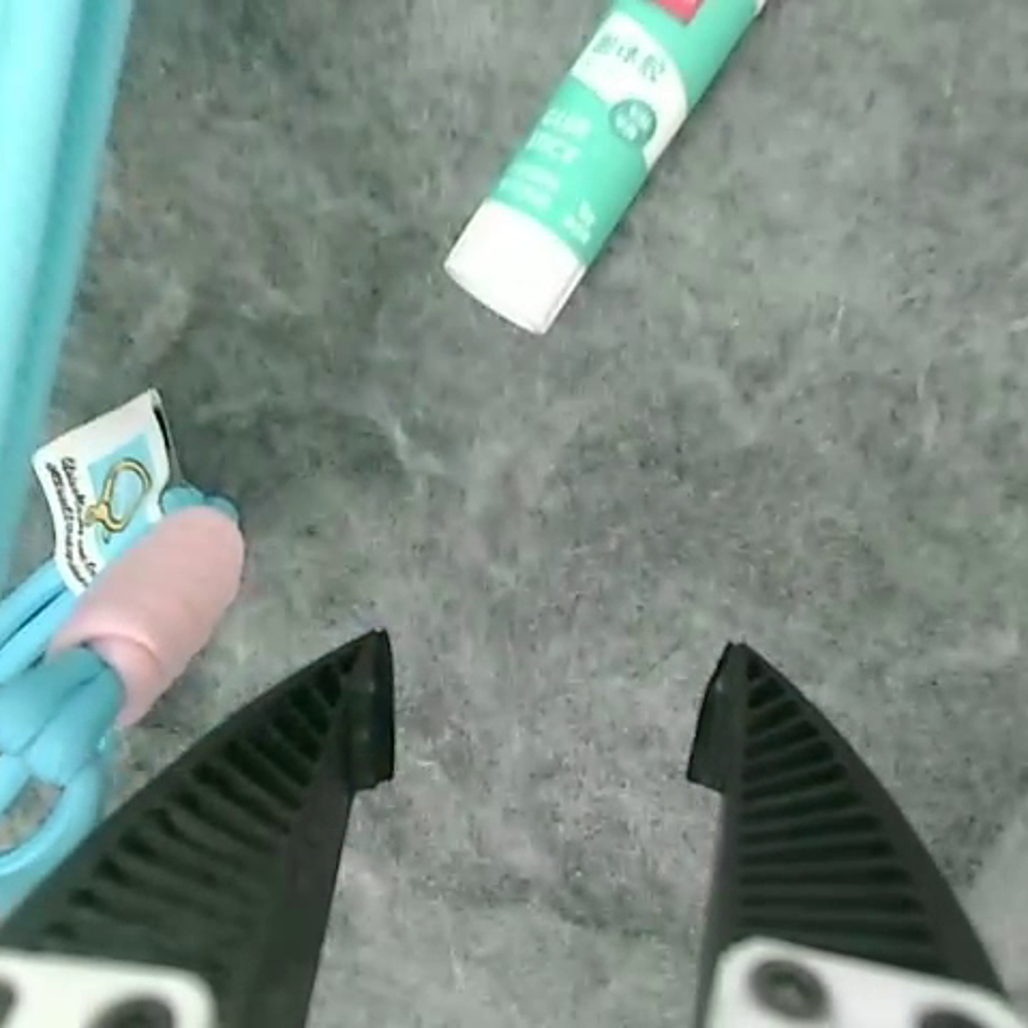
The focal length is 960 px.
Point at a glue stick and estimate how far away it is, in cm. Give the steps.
Location: (607, 150)
Edges: (548, 102), (649, 170)
Apparent size = √((649 − 548)² + (170 − 102)²) = 122 px
True size ≈ 1.9 cm
Depth = focal length × true size / apparent size = 960 × 1.9 / 122 = 15.0 cm
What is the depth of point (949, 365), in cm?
17.0
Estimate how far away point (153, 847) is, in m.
0.090
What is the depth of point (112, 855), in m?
0.088
